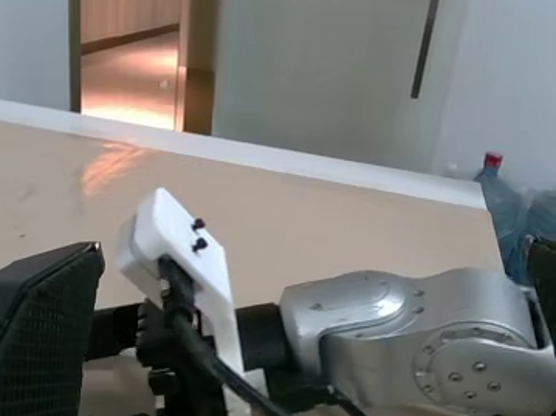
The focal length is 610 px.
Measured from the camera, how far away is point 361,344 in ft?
0.872

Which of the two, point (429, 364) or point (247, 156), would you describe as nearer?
point (429, 364)

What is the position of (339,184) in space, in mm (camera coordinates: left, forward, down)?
(-69, 684, -26)

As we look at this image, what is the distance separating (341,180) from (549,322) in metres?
0.604

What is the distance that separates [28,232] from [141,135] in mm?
302

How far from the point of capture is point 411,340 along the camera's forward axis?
26.1cm

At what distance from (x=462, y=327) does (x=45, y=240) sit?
32.0 cm

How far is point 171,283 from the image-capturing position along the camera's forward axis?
9.06 inches

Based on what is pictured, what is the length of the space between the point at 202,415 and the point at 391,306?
9.5cm

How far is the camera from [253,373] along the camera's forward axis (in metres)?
0.268

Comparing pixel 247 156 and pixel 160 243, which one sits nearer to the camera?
pixel 160 243

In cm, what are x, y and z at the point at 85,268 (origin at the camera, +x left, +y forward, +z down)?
(2.9, 9.3, 0.9)

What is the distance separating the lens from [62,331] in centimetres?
8.2

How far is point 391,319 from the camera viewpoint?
271 mm

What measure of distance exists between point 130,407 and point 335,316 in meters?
0.113

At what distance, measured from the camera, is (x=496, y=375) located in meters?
0.256

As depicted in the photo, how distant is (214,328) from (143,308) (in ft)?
0.121

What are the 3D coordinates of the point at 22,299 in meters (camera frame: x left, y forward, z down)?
(0.031, 0.073, 0.011)

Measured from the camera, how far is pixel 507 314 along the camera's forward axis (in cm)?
25.8

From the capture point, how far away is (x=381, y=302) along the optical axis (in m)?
0.276
